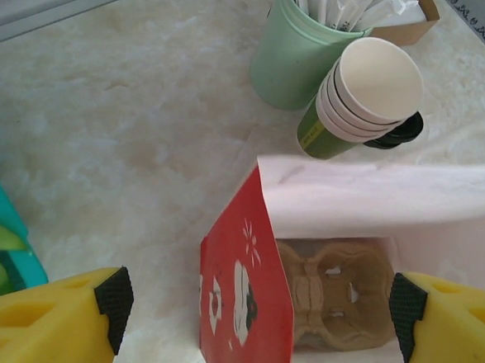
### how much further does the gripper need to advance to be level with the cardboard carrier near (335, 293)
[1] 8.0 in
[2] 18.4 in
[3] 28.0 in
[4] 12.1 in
1

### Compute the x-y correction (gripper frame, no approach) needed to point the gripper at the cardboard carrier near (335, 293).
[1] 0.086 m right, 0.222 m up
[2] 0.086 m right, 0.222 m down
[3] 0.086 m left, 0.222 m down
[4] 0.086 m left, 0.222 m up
2

